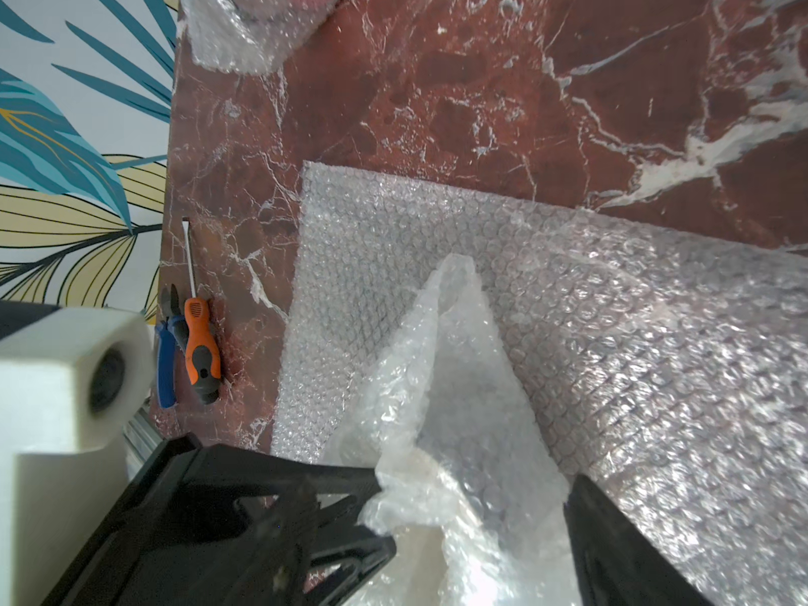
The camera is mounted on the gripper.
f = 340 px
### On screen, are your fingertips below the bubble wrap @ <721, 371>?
yes

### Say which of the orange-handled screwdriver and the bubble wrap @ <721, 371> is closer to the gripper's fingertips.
the bubble wrap

